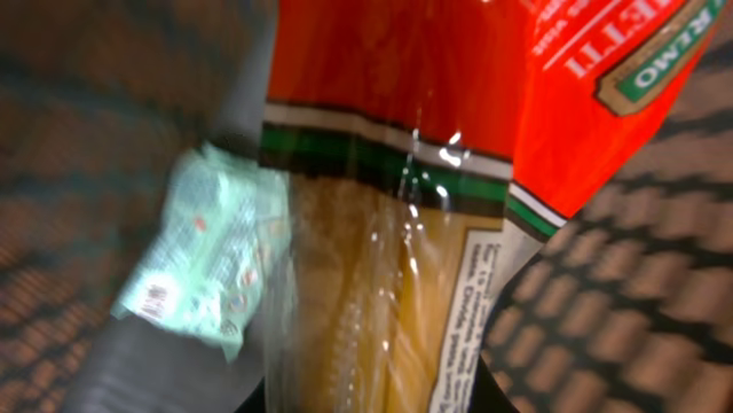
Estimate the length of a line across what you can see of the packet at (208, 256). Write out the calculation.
Actual span ~ 12.1 cm
Endpoints: (175, 332), (251, 162)
Span in the image = sqrt((251 - 175)**2 + (332 - 162)**2) = 186 px
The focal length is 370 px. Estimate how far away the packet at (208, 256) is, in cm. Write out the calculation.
Depth = focal length * actual span / span in the image = 370 * 12.1 / 186 = 24.1 cm
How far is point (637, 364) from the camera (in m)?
0.173
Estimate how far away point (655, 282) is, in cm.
17.9
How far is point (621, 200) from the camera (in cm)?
21.2
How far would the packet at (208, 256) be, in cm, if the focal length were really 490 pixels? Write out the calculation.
Depth = focal length * actual span / span in the image = 490 * 12.1 / 186 = 31.9 cm
